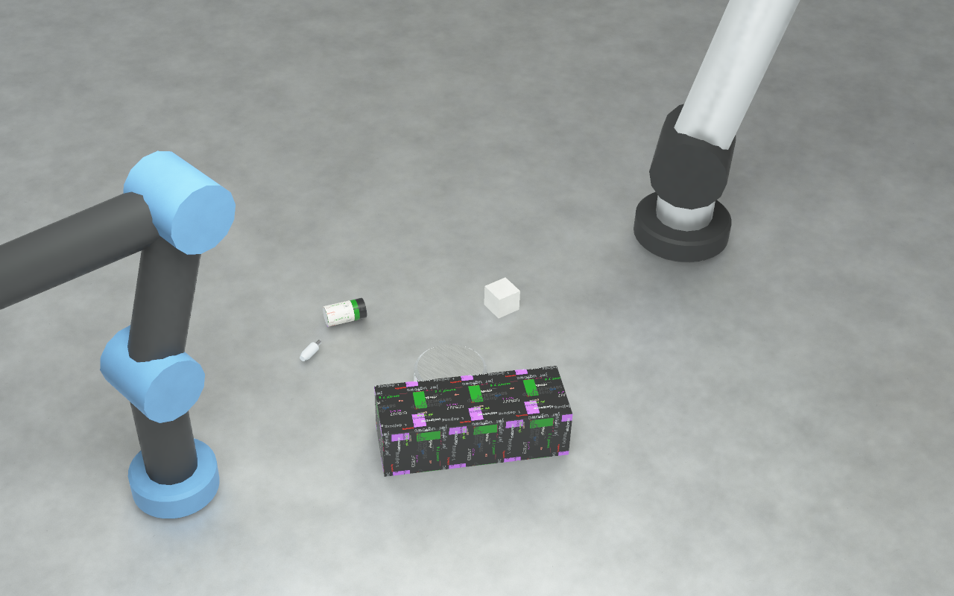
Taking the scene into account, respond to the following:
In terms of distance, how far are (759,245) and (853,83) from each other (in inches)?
19.54

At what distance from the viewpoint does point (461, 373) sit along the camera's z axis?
141.3 cm

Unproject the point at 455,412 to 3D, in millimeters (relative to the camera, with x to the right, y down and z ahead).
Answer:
(-23, 124, 1322)

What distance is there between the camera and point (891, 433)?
1403mm

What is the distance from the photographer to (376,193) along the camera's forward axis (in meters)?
1.741

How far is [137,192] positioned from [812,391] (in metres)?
0.812

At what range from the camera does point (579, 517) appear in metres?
1.300

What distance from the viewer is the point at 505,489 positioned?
52.26 inches

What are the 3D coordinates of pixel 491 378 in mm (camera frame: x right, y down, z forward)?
(16, 89, 1363)

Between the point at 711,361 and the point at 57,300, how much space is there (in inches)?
32.41

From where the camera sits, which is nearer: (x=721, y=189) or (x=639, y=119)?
(x=721, y=189)

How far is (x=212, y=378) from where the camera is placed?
144.8 cm

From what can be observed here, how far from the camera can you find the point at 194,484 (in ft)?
4.191

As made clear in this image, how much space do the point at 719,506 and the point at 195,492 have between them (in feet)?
1.825

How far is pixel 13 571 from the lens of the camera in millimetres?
1231

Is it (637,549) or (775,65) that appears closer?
(637,549)
